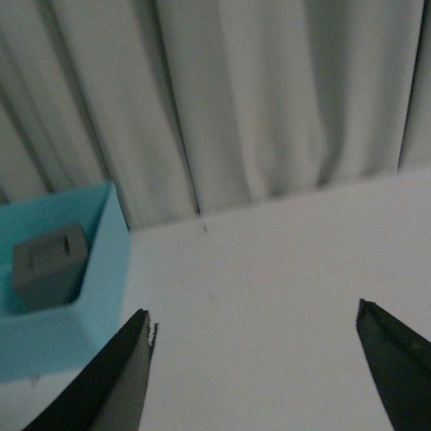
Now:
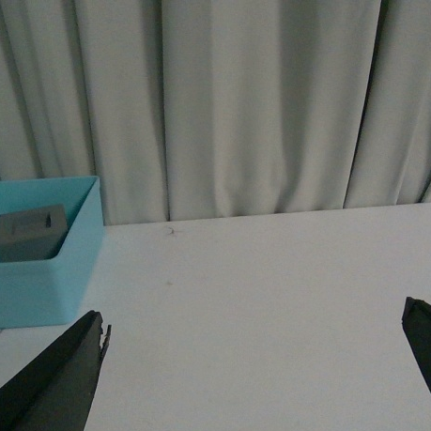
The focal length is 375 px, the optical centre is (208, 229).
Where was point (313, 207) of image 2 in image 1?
[362, 171]
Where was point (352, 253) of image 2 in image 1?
[420, 227]
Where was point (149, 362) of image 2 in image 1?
[203, 402]
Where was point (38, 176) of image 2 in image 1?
[46, 187]
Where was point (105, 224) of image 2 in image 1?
[130, 230]
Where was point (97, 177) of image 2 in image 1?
[111, 183]
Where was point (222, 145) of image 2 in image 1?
[246, 121]
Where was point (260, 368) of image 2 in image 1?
[334, 397]
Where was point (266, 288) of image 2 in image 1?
[323, 287]
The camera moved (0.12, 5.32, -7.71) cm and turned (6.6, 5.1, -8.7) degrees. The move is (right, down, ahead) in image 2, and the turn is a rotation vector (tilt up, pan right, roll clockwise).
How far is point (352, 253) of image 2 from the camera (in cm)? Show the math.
In image 1: (420, 227)
Lens distortion: small
Corrected for the turn = (420, 227) rotated by (-6.6, -5.1, 8.7) degrees = (375, 298)
Parallax in y = 298 − 253 = 45 px
Pixels from centre = 298 − 229 = 69 px
Depth = (focal length × move down − pixels from centre × move ahead) ÷ parallax = (375 × 5.32 − 69 × (-7.71)) ÷ 45 = (1995 − (-531.99)) ÷ 45 = 2526.99 ÷ 45 = 56.2 cm
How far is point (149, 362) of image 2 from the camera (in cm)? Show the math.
In image 1: (203, 402)
Lens distortion: small
Corrected for the turn = (203, 402) rotated by (-6.6, -5.1, 8.7) degrees = (137, 454)
Parallax in y = 454 − 362 = 92 px
Pixels from centre = 454 − 229 = 225 px
Depth = (focal length × move down − pixels from centre × move ahead) ÷ parallax = (375 × 5.32 − 225 × (-7.71)) ÷ 92 = (1995 − (-1734.75)) ÷ 92 = 3729.75 ÷ 92 = 40.5 cm
